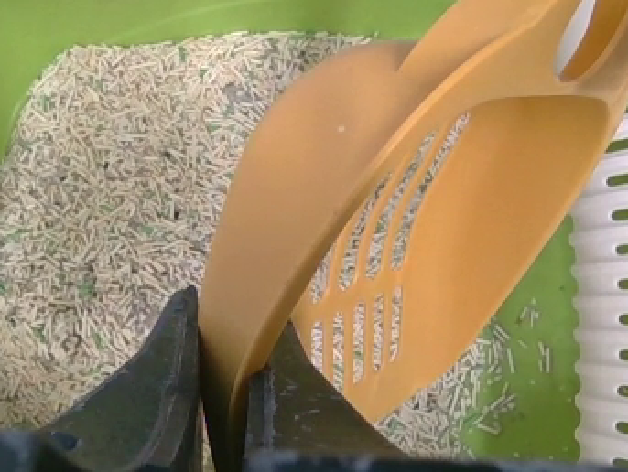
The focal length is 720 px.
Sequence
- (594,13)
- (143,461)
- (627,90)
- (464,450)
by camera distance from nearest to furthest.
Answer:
(143,461) → (594,13) → (627,90) → (464,450)

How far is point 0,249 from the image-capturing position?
0.338m

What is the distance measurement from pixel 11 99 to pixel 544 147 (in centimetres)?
28.4

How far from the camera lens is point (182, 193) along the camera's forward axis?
338 millimetres

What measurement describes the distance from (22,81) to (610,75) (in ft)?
0.984

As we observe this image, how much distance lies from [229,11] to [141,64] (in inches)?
2.08

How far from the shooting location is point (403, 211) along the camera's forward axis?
0.174 meters

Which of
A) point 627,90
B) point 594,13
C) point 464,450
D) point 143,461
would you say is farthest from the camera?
point 464,450

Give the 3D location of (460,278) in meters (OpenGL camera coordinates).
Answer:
(0.038, -0.011, -0.190)

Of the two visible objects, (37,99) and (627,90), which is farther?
(37,99)

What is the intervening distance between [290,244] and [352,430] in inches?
1.14

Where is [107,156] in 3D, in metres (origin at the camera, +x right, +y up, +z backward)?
(-0.103, 0.039, -0.349)

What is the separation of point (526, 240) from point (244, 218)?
92 mm

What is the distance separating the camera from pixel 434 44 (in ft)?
0.338

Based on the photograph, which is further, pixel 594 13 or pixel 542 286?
pixel 542 286

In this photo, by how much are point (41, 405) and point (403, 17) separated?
24.9 cm

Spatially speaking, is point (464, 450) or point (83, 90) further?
point (83, 90)

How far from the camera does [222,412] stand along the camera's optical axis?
8.8cm

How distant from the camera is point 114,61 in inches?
13.84

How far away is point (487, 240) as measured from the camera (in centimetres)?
18.3

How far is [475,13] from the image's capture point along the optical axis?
0.103 meters

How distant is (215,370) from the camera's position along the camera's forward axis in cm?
10.7

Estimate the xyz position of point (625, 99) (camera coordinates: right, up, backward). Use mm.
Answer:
(63, 28, -150)
